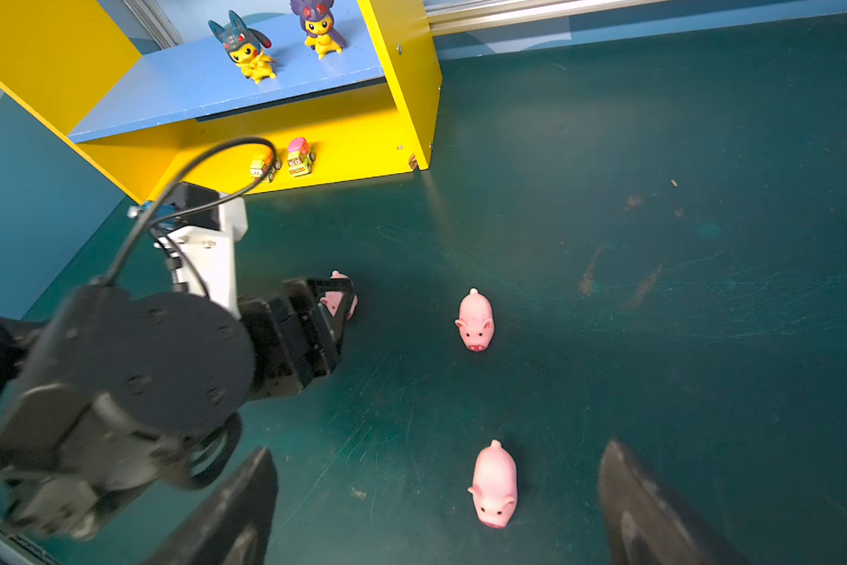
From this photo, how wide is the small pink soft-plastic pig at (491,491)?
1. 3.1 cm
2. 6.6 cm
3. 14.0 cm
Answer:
1.
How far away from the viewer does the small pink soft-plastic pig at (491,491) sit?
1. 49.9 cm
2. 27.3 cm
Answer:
2.
